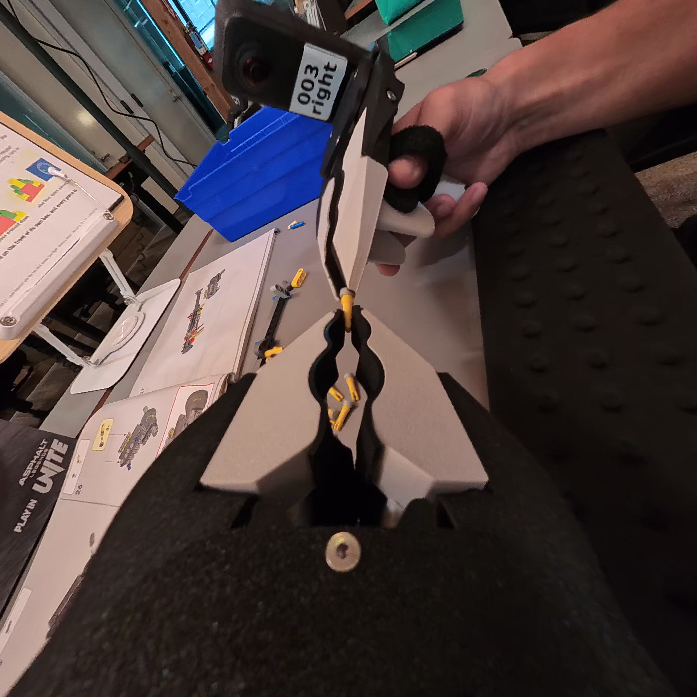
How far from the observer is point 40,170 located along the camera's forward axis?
1.321ft

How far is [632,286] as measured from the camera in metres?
0.149

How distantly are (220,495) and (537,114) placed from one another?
301 millimetres

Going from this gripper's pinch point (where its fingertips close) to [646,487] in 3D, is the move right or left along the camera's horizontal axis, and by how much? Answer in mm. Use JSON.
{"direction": "right", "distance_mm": 111}

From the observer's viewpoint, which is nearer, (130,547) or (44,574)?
(130,547)

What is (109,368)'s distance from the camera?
467 mm

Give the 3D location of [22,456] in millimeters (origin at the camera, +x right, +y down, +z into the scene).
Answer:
(-355, 117, 318)

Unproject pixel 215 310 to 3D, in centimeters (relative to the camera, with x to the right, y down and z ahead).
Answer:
(-18.2, -5.2, 40.0)

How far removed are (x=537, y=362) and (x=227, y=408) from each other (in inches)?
5.87

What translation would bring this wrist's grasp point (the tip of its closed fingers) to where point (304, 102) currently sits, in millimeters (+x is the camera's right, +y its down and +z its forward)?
(-31, -156, 50)

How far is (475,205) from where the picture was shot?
0.205 meters

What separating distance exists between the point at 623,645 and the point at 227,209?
0.551 m

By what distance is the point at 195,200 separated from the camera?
0.453 metres

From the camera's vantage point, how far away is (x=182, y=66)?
4683mm

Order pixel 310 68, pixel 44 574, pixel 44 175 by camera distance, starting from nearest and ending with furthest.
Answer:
pixel 310 68 < pixel 44 574 < pixel 44 175

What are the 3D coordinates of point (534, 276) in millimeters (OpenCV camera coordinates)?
(114, -44, 179)

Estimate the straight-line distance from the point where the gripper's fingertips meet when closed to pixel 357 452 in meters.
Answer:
0.091

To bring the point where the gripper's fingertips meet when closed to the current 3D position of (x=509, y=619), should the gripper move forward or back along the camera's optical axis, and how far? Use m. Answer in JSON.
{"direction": "back", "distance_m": 0.110}

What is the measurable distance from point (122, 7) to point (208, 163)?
627.8 centimetres

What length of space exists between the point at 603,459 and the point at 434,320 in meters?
0.129

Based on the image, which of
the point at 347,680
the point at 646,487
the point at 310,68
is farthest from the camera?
the point at 310,68

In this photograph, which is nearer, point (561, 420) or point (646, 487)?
point (646, 487)

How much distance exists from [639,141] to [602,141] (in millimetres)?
55

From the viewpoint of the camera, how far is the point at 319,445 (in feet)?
0.239

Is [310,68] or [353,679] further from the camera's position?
[310,68]

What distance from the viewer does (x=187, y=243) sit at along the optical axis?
0.659 m

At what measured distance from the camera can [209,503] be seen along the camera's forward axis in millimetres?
60
